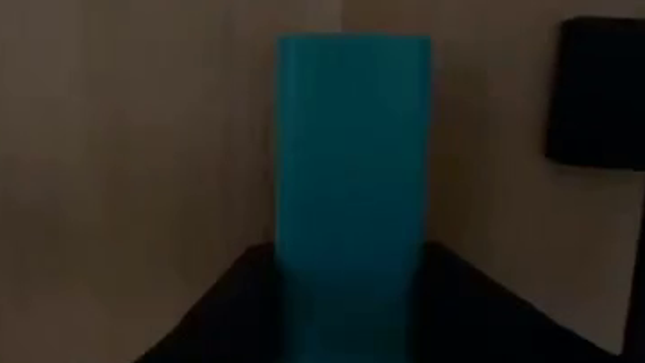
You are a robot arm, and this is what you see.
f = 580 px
Say how far the surface at (x=352, y=215) is from the surface at (x=33, y=333). Roughly is fine.
7 cm
At which pixel can you see the cyan block, and how far away, in cm?
(x=352, y=179), 9 cm
